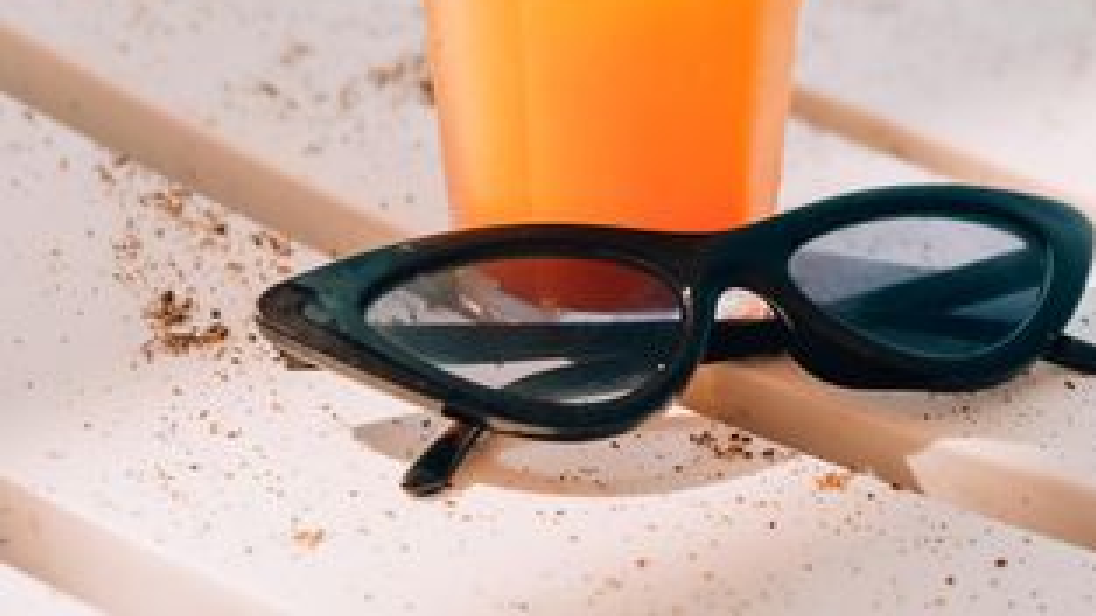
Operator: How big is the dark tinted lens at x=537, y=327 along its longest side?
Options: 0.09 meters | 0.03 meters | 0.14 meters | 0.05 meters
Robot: 0.05 meters
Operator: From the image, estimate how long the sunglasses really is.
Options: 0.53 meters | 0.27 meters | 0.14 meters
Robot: 0.14 meters
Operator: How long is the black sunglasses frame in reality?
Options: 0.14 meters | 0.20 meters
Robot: 0.14 meters
